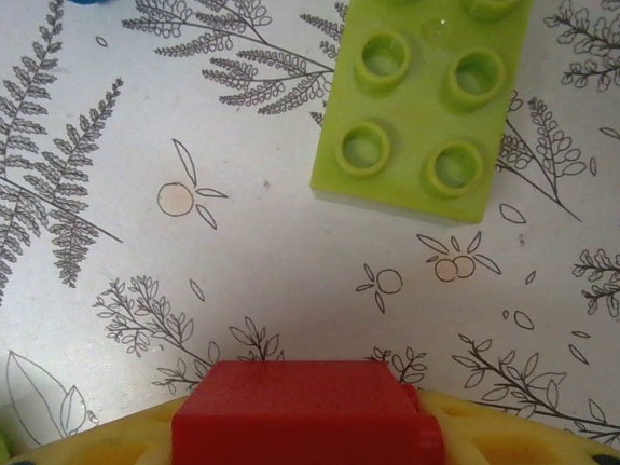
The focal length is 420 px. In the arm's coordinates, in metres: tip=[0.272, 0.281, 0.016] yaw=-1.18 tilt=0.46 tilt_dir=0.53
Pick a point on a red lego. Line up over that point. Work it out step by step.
Red lego: at (274, 436)
Going straight down, the gripper lands at: (310, 413)
Offset right in the picture: about -0.004 m
Offset up in the picture: about 0.007 m (as if seen from straight overhead; perspective puts the point's pixel below the landing spot)
Picture right, in the arm's axes = (cos(yaw), sin(yaw)) = (cos(-1.18), sin(-1.18)) = (0.381, -0.925)
Picture up, in the arm's axes = (-sin(yaw), cos(yaw)) = (0.925, 0.381)
Move = offset right * picture right + offset up * picture up = -0.004 * (0.381, -0.925) + 0.007 * (0.925, 0.381) = (0.005, 0.006) m
Target = tip + move = (0.272, 0.281) + (0.005, 0.006) = (0.277, 0.287) m
Distance to move = sqrt(0.005^2 + 0.006^2) = 0.008 m
Already lined up (within 0.02 m)? 0.008 < 0.02, so yes
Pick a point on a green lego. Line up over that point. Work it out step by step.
Green lego: at (425, 76)
Going straight down, the gripper lands at: (310, 413)
Offset right in the picture: about 0.023 m
Offset up in the picture: about 0.066 m
Picture right, in the arm's axes = (cos(yaw), sin(yaw)) = (cos(-1.18), sin(-1.18)) = (0.381, -0.925)
Picture up, in the arm's axes = (-sin(yaw), cos(yaw)) = (0.925, 0.381)
Move = offset right * picture right + offset up * picture up = 0.023 * (0.381, -0.925) + 0.066 * (0.925, 0.381) = (0.070, 0.004) m
Target = tip + move = (0.272, 0.281) + (0.070, 0.004) = (0.342, 0.285) m
Distance to move = sqrt(0.070^2 + 0.004^2) = 0.070 m
Already lined up (within 0.02 m)? 0.070 >= 0.02, so no
